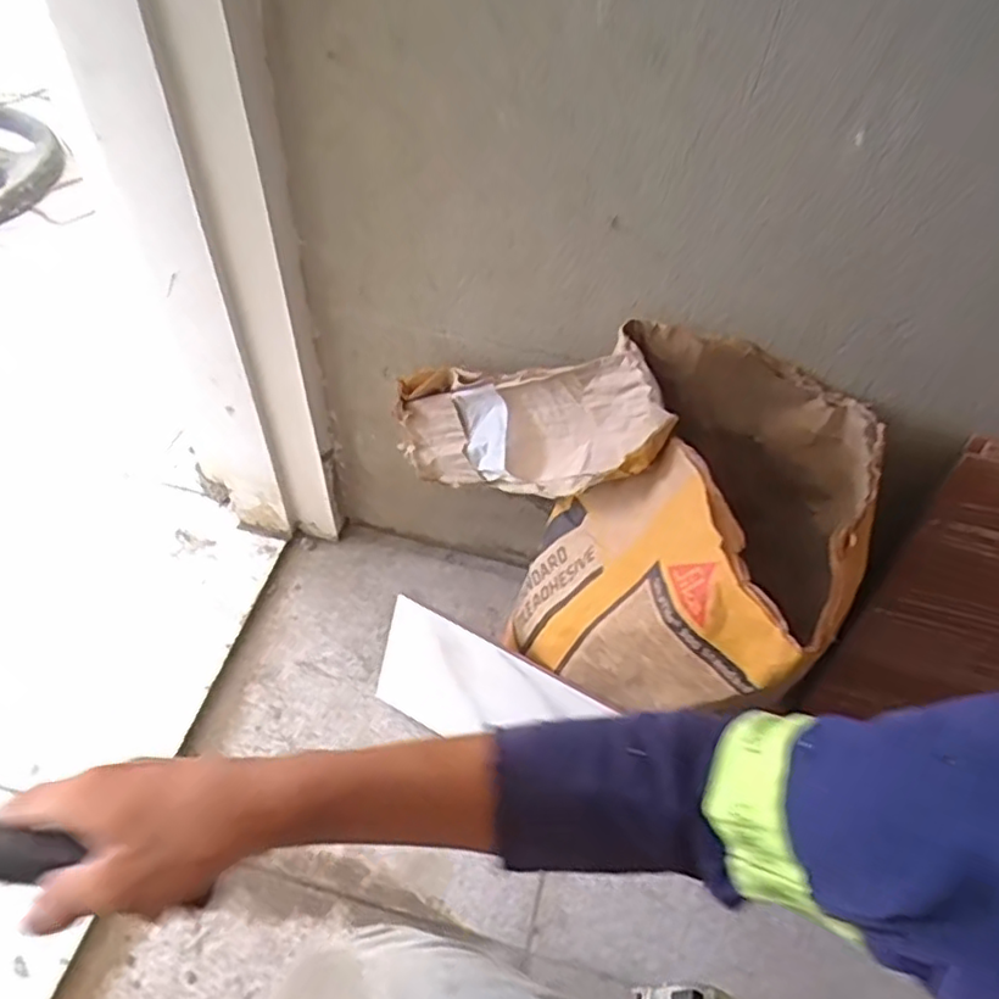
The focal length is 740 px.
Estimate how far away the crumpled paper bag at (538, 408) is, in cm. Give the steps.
Edge pixels: (403, 453), (662, 399)
True size ≈ 24.3 cm
Size in the image = √((662 - 403)² + (453 - 399)²) = 265 px
Distance from the camera = focal length · true size / size in the image = 740 · 24.3 / 265 = 67.9 cm
